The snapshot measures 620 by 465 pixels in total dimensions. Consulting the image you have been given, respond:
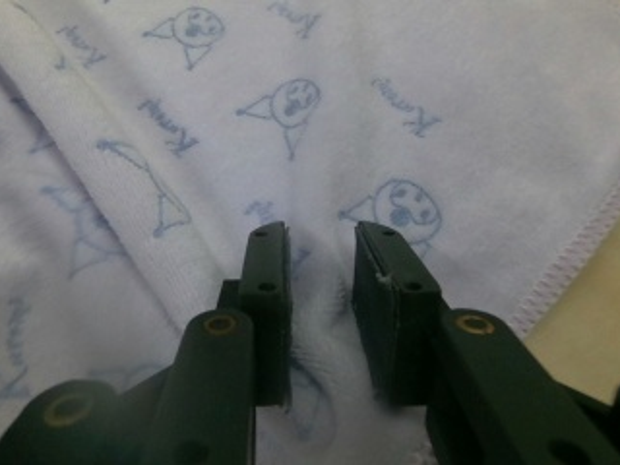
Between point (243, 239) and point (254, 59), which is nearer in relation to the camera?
point (243, 239)

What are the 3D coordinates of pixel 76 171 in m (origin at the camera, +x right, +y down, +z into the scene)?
(-0.075, -0.020, 0.130)

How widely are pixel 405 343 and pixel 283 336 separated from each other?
2.2 centimetres

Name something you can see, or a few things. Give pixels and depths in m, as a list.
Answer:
- towel (415, 117): 0.133 m

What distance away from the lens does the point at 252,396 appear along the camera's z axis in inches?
2.23

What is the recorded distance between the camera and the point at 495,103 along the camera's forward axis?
133 mm

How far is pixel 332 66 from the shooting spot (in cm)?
14.7

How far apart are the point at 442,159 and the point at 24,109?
0.156 meters

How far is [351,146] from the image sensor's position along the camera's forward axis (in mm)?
126

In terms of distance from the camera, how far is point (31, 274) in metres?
0.114

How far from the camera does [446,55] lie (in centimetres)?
14.6

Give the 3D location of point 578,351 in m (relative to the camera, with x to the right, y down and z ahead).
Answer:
(0.070, 0.031, 0.115)

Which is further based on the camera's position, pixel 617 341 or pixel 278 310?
pixel 617 341

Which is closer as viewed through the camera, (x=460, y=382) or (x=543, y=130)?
(x=460, y=382)

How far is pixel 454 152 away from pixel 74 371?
0.119 meters

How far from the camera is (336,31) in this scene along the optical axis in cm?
15.6

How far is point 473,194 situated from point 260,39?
0.101m

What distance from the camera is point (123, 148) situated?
5.15 inches
